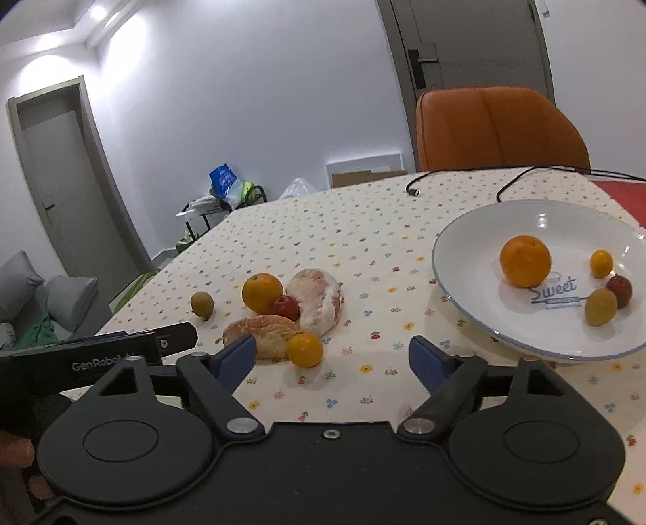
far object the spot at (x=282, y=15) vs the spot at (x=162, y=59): spot at (x=162, y=59)
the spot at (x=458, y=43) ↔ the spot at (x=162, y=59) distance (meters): 2.0
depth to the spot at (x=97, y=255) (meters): 2.0
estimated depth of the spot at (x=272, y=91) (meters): 1.6
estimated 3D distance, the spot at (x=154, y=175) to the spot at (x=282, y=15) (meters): 1.6
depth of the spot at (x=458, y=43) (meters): 1.2
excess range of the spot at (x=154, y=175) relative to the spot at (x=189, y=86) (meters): 0.5
